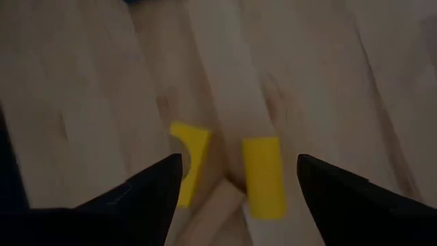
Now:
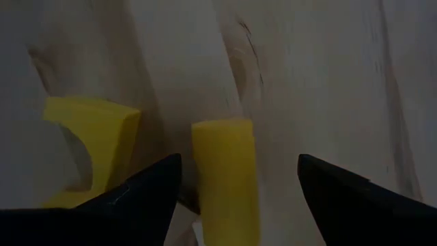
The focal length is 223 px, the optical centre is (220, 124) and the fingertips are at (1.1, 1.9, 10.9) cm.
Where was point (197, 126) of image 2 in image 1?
[245, 140]
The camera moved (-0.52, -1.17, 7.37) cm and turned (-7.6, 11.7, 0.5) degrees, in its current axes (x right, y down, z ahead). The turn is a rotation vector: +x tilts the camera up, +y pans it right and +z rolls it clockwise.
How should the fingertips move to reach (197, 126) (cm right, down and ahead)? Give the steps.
Same point in image 1: (245, 140)
Lens distortion: small
With the camera's turn undone = (245, 140) rotated by (7.6, -11.7, -0.5) degrees = (199, 110)
Disparity in y = 110 - 126 = -16 px
Pixels from centre = 110 - 124 = -14 px
Depth = (focal length * move down - pixels from centre * move ahead) / disparity = (223 * (-1.17) - (-14) * 7.37) / (-16) = (-260.91 - (-103.18)) / (-16) = -157.73 / (-16) = 9.9 cm
Right of the camera = (x - centre x) * depth / focal length = (197 - 220) * 9.9 / 223 = -1.0 cm
Down from the camera = (y - centre y) * depth / focal length = (126 - 124) * 9.9 / 223 = 0.1 cm
Offset = (right, down, depth) - fingertips = (-1.0, 0.1, 9.9) - (1.1, 1.9, 10.9) = (-2.1, -1.8, -1.0) cm
Between the fingers? no
